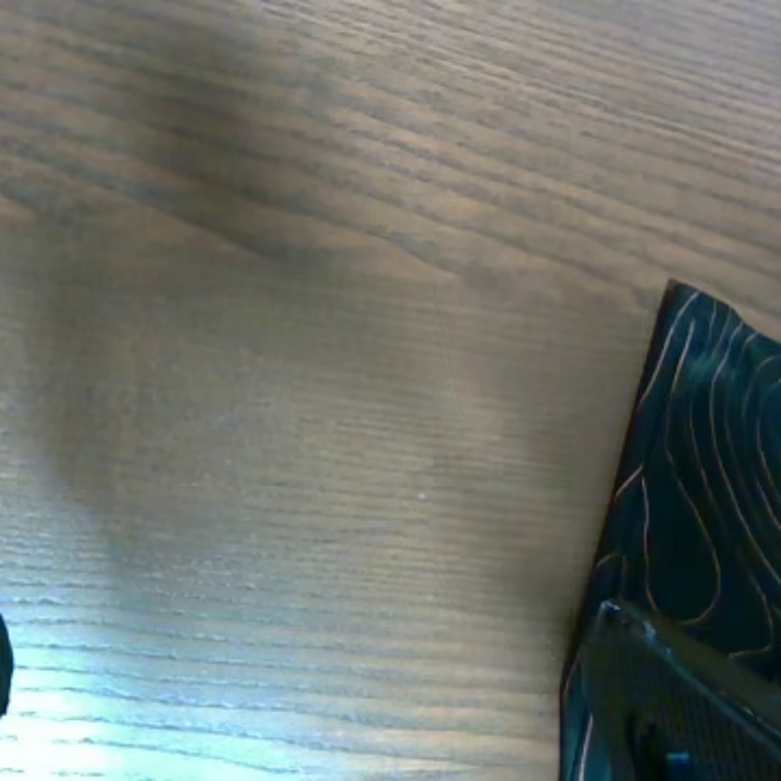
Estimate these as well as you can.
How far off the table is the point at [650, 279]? The point at [650, 279] is 0.0 centimetres above the table.
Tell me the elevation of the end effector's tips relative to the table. The fingertips are 15.3 centimetres off the table.
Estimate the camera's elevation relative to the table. The lens's height over the table is 24.9 centimetres.
